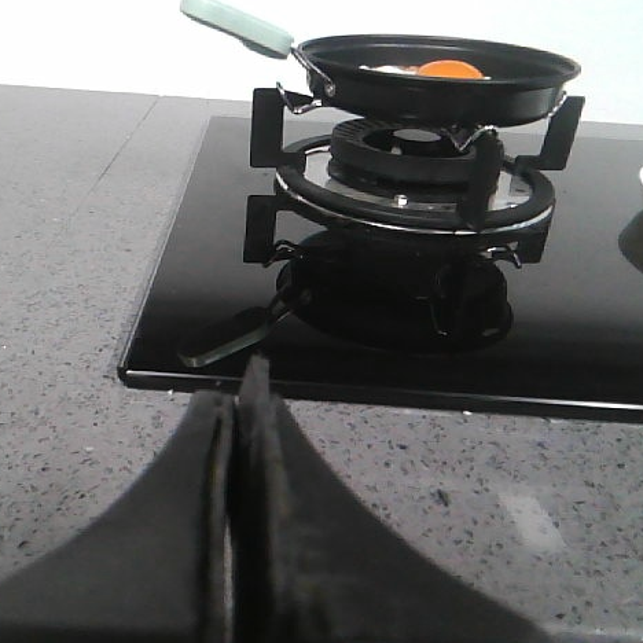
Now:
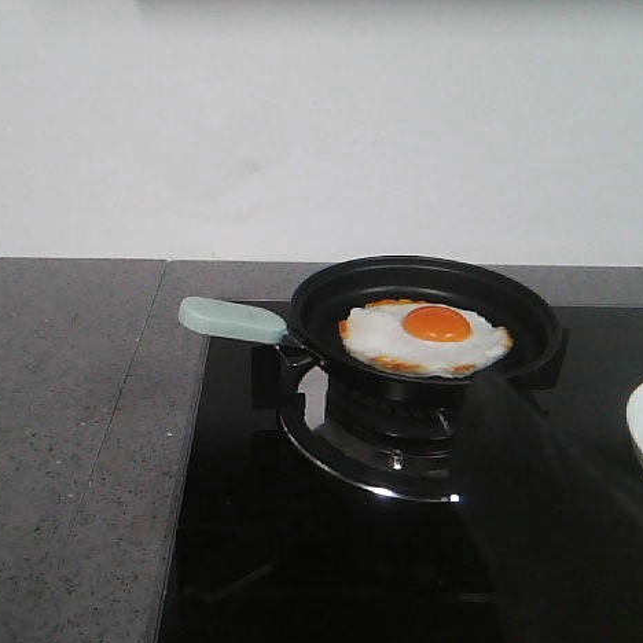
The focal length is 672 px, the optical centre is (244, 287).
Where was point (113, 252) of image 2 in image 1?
[104, 83]
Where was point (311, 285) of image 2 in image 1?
[317, 47]
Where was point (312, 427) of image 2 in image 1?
[313, 182]
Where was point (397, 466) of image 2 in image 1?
[402, 203]
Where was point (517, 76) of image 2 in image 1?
out of view
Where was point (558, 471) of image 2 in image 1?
on the gripper
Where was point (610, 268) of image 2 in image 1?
[615, 123]
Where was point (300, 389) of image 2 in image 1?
[300, 160]
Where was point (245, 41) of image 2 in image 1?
out of view
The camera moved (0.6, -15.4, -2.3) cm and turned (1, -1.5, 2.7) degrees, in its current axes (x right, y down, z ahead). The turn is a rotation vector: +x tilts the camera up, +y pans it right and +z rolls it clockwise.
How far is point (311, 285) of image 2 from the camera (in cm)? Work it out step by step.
Match in image 1: (317, 47)
Lens distortion: small
Corrected for the turn = (317, 47) rotated by (-1, 1.5, -2.7) degrees = (323, 56)
Disparity in y = 56 - 285 = -229 px
Pixels from centre = 56 - 287 = -231 px
Depth = (focal length * move down - pixels from centre * move ahead) / disparity = (672 * (-15.4) - (-231) * (-2.3)) / (-229) = (-10348.8 - 531.3) / (-229) = -10880.1 / (-229) = 47.5 cm
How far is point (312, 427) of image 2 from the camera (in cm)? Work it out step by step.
Match in image 1: (313, 182)
Lens distortion: small
Corrected for the turn = (313, 182) rotated by (-1, 1.5, -2.7) degrees = (326, 190)
Disparity in y = 190 - 427 = -237 px
Pixels from centre = 190 - 287 = -97 px
Depth = (focal length * move down - pixels from centre * move ahead) / disparity = (672 * (-15.4) - (-97) * (-2.3)) / (-237) = (-10348.8 - 223.1) / (-237) = -10571.9 / (-237) = 44.6 cm
